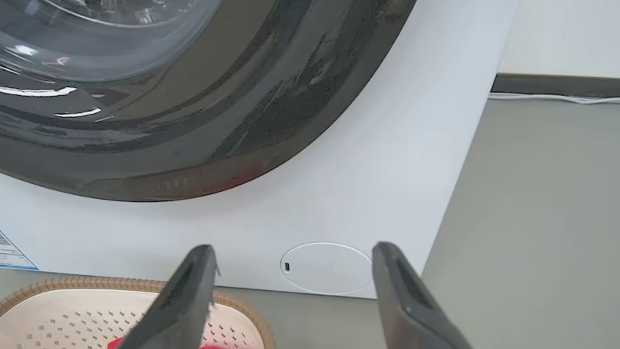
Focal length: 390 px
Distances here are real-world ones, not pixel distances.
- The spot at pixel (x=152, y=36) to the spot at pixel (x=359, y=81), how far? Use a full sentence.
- The segment joining the spot at pixel (x=152, y=36) and the spot at pixel (x=359, y=81) has a length of 16.1 cm.
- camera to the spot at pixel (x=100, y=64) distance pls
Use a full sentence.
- The camera sees the spot at pixel (x=100, y=64) at a depth of 30.7 cm.
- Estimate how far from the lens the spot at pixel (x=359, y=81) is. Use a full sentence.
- The distance from the camera to the spot at pixel (x=359, y=81) is 27.0 cm.
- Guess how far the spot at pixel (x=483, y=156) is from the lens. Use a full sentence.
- The depth of the spot at pixel (x=483, y=156) is 75.5 cm.
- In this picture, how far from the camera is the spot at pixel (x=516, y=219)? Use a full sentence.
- The distance from the camera to the spot at pixel (x=516, y=219) is 63.2 cm.
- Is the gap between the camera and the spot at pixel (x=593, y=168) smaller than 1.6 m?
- Yes.
